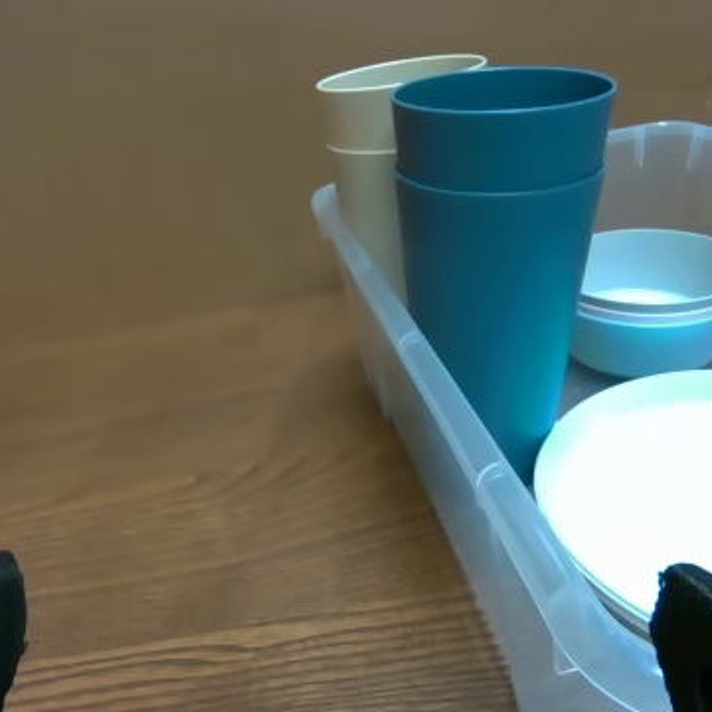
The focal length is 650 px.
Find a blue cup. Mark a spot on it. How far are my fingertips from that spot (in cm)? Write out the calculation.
Where the fingertips would meet: at (338, 585), depth ≈ 9.5 cm
Blue cup: at (503, 127), depth ≈ 22.8 cm
Forward = object depth − fingertip depth = 22.8 − 9.5 = 13.3 cm
Right of the fingertips ≈ 5.7 cm
Down from the fingertips ≈ -11.6 cm
Distance = √(forward² + right² + down²) = √(13.3² + 5.7² + (-11.6)²) = 18.5 cm
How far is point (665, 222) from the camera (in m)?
0.47
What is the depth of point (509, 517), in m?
0.16
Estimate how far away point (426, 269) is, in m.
0.28
